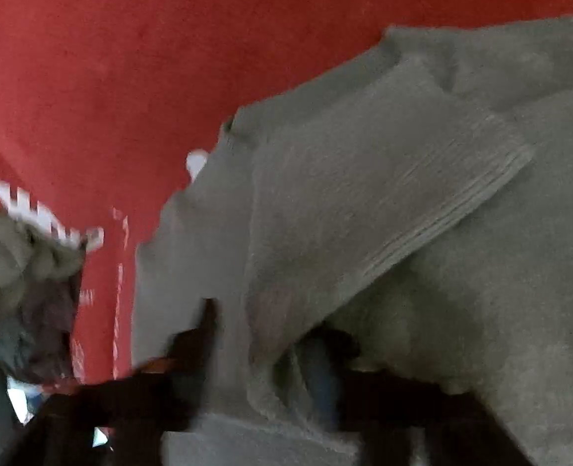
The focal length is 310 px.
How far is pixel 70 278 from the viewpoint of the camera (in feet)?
1.960

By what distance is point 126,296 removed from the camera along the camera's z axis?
45.9 centimetres

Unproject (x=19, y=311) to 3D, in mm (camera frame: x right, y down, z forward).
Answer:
(-671, 209, 528)

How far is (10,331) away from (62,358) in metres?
0.165

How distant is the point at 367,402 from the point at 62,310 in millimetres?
776

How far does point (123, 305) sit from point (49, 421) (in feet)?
1.571

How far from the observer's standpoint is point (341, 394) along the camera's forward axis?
0.073 metres

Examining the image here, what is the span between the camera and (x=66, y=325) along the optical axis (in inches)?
23.28

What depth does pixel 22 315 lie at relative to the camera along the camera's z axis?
530mm

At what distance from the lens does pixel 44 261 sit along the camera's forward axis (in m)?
0.552

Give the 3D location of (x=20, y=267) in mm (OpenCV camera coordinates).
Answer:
(-627, 88, 513)

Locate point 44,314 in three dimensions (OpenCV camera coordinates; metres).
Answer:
(-0.595, 0.210, 0.558)

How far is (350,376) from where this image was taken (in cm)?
7.8

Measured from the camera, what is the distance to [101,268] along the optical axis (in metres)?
0.553
